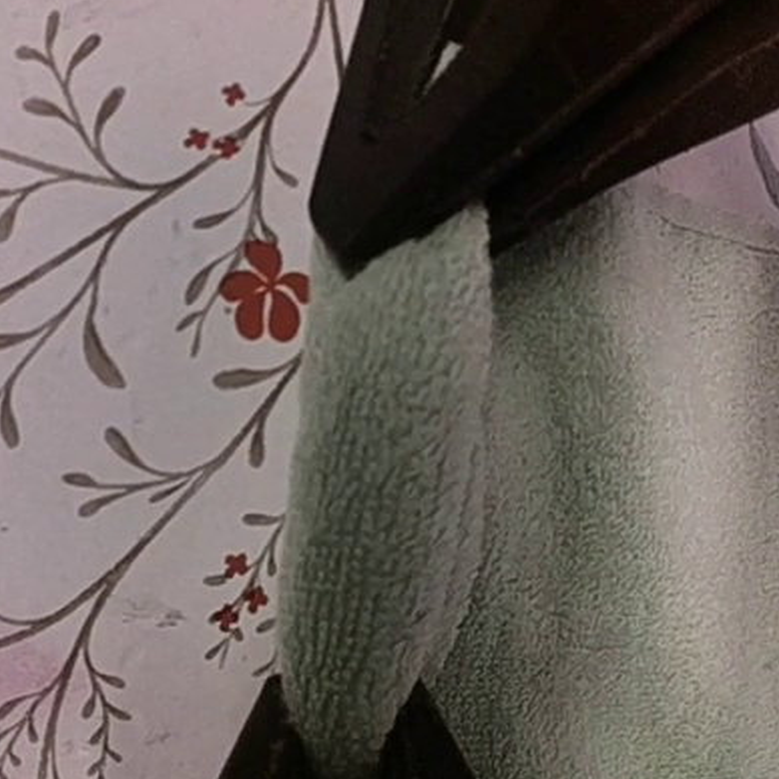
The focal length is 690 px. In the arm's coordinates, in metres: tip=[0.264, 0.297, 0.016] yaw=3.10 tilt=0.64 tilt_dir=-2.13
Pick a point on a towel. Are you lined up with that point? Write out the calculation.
Towel: at (609, 464)
Where the gripper would land if lowered straight down: (343, 699)
Error right in the picture ≈ 0.052 m
Error up in the picture ≈ 0.033 m
Picture right, in the arm's axes = (cos(yaw), sin(yaw)) = (cos(3.10), sin(3.10)) = (-0.999, 0.042)
Picture up, in the arm's axes = (-sin(yaw), cos(yaw)) = (-0.042, -0.999)
Move = error right × picture right + error up × picture up = 0.052 × (-0.999, 0.042) + 0.033 × (-0.042, -0.999) = (-0.053, -0.031) m
New position = tip + move = (0.264, 0.297) + (-0.053, -0.031) = (0.211, 0.266) m
Length of the move = √((-0.053)² + (-0.031)²) = 0.061 m
Lined up (within 0.02 m)? 0.061 ≥ 0.02, so no
